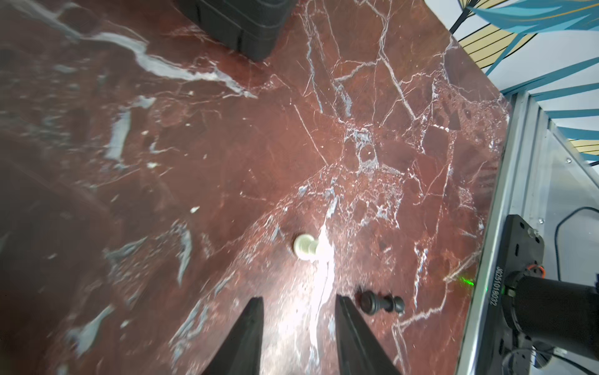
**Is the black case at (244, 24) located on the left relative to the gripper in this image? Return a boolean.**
True

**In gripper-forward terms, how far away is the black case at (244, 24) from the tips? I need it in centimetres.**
11.6 cm.

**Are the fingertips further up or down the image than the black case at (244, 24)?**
Down.

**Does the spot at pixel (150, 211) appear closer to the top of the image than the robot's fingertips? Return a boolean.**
True.

